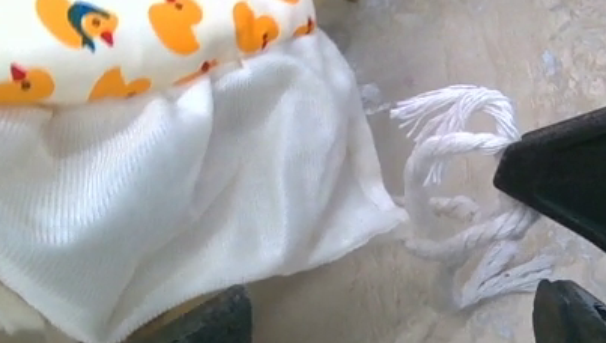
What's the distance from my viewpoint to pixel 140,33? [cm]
17 cm
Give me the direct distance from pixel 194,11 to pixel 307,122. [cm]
5 cm
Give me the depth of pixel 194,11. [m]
0.18 m
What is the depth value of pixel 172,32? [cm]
18 cm
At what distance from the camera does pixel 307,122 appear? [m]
0.20 m
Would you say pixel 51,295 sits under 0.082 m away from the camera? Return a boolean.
false
